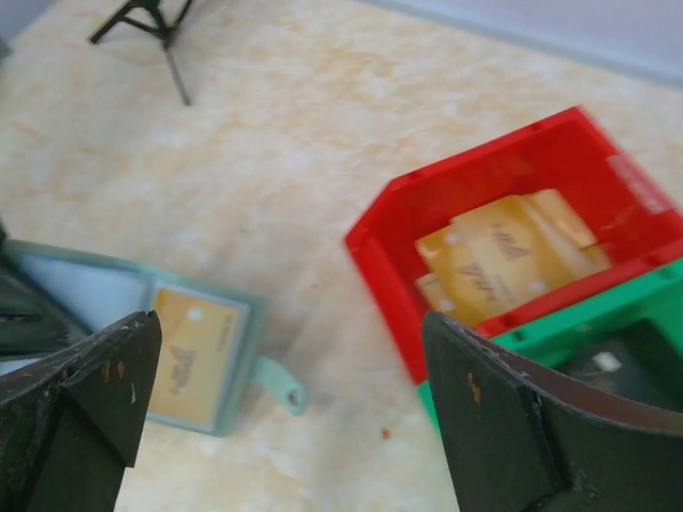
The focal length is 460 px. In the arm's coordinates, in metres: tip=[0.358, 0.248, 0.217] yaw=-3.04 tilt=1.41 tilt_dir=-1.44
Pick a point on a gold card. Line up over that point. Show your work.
Gold card: at (201, 322)
Going straight down, the gripper lands at: (334, 433)
Gap right in the picture: about -0.071 m
Gap up in the picture: about 0.049 m
Picture right, in the arm's axes = (cos(yaw), sin(yaw)) = (cos(-3.04), sin(-3.04)) = (-0.995, -0.101)
Picture up, in the arm's axes = (-sin(yaw), cos(yaw)) = (0.101, -0.995)
Move = gap right * picture right + gap up * picture up = -0.071 * (-0.995, -0.101) + 0.049 * (0.101, -0.995) = (0.076, -0.042) m
New position = tip + move = (0.358, 0.248) + (0.076, -0.042) = (0.434, 0.206) m
Distance to move = sqrt(0.076^2 + (-0.042)^2) = 0.087 m
Already lined up (within 0.02 m)? 0.087 >= 0.02, so no
